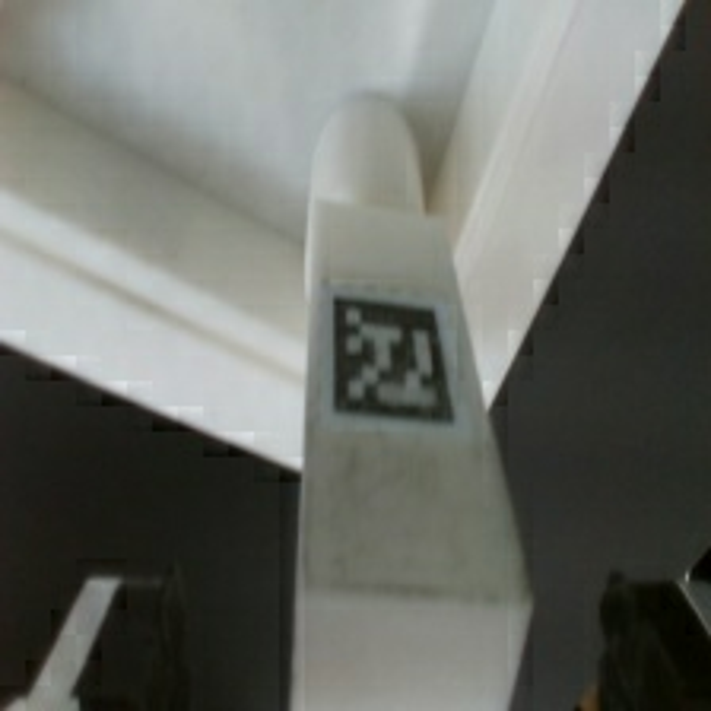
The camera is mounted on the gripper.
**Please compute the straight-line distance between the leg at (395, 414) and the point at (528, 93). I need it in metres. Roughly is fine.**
about 0.06 m

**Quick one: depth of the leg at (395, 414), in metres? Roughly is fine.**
about 0.08 m

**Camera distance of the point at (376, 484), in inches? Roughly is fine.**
about 3 in

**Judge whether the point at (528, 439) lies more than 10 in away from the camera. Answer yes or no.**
no

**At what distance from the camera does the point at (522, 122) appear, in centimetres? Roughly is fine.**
about 11 cm

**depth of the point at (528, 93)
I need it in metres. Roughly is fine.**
about 0.11 m

